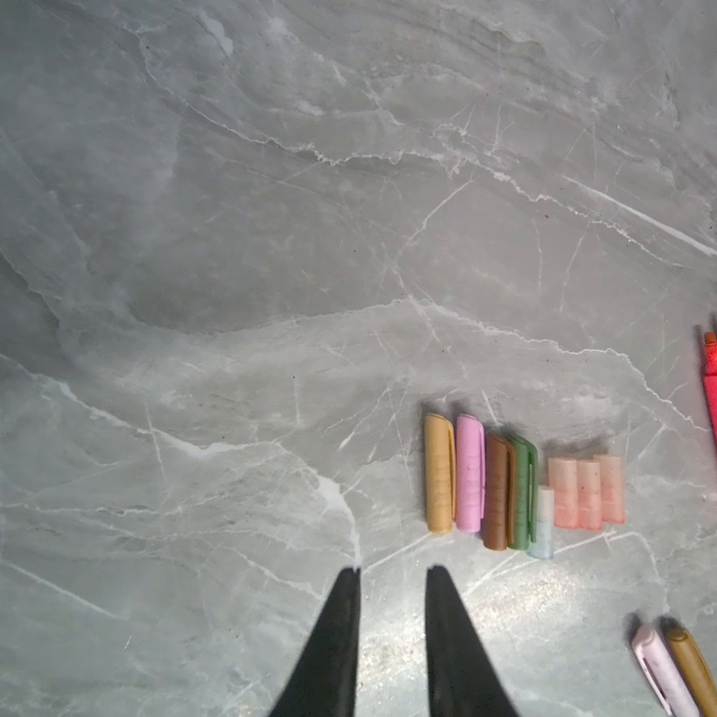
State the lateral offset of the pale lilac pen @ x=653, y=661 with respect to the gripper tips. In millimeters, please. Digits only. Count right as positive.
+156

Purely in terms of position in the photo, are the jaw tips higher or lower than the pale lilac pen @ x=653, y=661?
higher

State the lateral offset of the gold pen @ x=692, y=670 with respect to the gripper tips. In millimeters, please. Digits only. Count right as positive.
+182

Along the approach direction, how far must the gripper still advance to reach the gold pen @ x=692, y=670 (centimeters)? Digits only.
7.6

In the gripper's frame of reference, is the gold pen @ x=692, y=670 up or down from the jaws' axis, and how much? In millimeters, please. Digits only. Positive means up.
-177

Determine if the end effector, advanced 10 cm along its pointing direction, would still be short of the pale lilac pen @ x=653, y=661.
no

